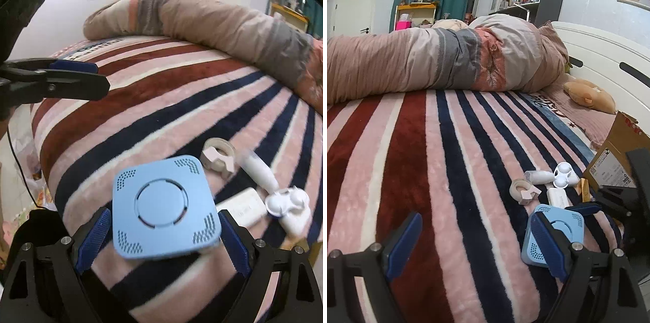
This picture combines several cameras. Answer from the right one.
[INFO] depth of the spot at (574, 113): 22.6in
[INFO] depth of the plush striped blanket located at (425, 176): 9.3in
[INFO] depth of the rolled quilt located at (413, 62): 15.2in
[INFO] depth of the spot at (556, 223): 7.3in
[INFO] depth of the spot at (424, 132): 12.7in
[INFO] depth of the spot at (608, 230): 8.9in
